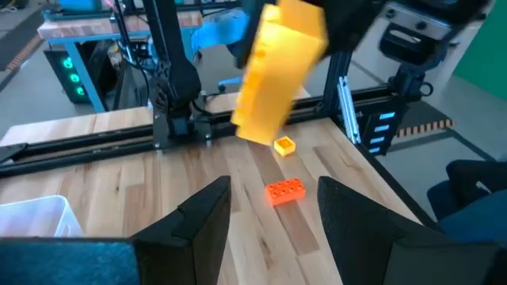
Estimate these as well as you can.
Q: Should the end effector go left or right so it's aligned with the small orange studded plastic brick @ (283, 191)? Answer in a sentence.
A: Compared with the jaws, the small orange studded plastic brick @ (283, 191) is off to the right.
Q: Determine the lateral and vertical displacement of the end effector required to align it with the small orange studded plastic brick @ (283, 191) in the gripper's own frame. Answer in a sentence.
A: To center the small orange studded plastic brick @ (283, 191) on the tool axis, the gripper moves 3.9 centimetres right and 17.5 centimetres down.
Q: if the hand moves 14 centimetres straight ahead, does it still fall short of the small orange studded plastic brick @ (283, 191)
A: yes
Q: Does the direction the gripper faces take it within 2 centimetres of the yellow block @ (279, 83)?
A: no
